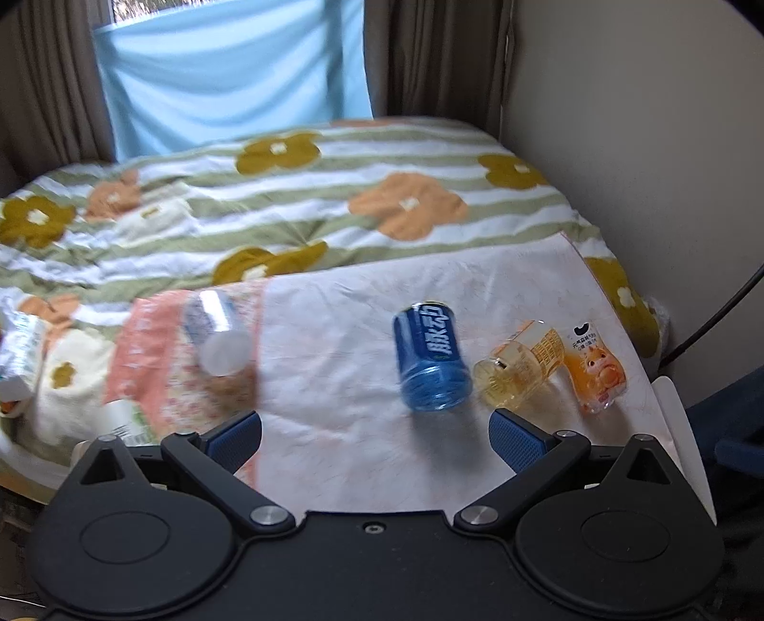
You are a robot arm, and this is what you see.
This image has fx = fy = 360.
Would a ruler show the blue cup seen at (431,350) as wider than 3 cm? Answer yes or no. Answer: Yes
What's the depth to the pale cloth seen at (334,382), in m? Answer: 0.352
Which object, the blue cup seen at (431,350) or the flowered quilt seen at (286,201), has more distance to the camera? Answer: flowered quilt
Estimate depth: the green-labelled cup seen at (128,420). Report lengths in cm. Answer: 26.2
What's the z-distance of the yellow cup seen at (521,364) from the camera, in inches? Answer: 11.8
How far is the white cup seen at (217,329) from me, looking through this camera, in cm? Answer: 31.9
